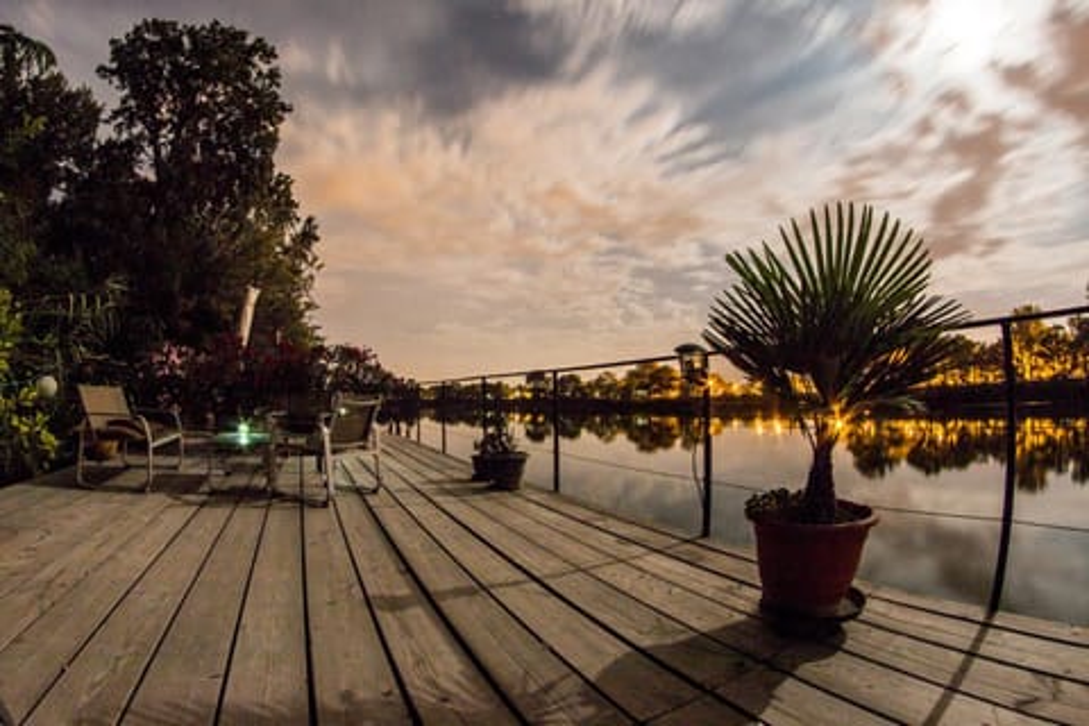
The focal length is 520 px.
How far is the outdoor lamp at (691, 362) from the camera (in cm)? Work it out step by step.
Edge pixels: (691, 342), (691, 385)
Actual span: about 24.0 cm
Span in pixels = 385 - 342 = 43 px
Depth = focal length * actual span / span in pixels = 520 * 24.0 / 43 = 290.2 cm
